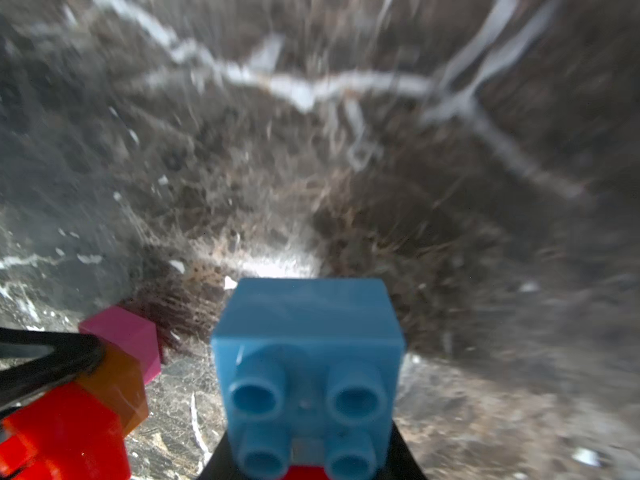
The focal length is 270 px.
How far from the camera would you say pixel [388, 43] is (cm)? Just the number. 8.0
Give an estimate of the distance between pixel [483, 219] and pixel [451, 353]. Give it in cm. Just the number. 4.9
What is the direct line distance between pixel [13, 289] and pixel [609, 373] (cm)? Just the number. 30.6
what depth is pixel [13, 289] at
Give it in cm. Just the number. 16.6
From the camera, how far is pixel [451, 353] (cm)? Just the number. 10.4
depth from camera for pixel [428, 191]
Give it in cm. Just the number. 8.9
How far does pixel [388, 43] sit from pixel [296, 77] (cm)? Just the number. 2.9
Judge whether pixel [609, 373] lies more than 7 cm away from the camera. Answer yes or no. Yes.
